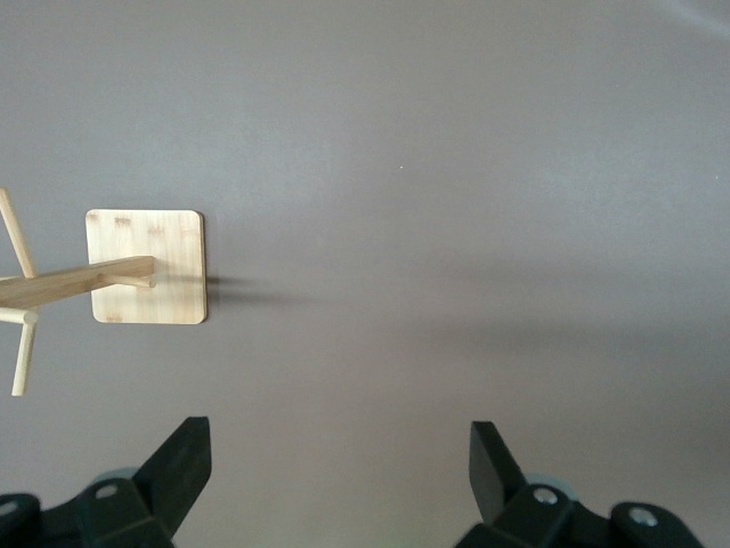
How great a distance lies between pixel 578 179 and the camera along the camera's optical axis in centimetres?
60.2

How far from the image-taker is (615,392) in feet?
2.11

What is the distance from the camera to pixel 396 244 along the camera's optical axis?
0.62 metres

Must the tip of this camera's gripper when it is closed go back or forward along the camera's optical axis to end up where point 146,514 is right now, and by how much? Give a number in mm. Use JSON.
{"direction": "back", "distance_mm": 61}

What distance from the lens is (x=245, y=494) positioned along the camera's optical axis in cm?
67.2

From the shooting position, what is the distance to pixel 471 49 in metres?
0.58

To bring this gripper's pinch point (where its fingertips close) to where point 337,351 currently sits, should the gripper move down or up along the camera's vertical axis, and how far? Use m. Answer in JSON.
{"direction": "down", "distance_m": 0.042}

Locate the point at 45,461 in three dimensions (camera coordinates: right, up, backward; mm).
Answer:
(-492, -278, -667)

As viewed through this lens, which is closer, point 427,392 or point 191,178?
point 191,178

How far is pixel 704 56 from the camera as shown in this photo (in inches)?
22.80

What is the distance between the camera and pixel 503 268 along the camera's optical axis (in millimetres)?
620

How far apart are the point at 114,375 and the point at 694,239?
853 millimetres

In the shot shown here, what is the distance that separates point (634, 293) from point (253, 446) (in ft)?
1.96

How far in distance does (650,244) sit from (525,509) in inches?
24.93

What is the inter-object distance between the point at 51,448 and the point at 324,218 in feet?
1.78

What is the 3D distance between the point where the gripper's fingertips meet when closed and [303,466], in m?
0.55

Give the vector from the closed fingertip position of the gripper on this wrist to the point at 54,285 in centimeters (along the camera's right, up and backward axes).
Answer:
(-28.5, 5.6, -24.7)

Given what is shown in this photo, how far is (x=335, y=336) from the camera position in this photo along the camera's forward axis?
0.64 meters

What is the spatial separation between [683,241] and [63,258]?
34.46 inches

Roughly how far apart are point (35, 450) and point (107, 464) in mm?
110

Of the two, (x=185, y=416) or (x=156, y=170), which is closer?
(x=156, y=170)

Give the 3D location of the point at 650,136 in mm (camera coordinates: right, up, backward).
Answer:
(382, 193, -594)

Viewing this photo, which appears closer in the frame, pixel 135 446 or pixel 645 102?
pixel 645 102

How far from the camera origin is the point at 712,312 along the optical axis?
0.63m

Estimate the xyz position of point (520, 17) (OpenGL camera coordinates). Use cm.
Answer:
(19.9, 34.2, -57.3)
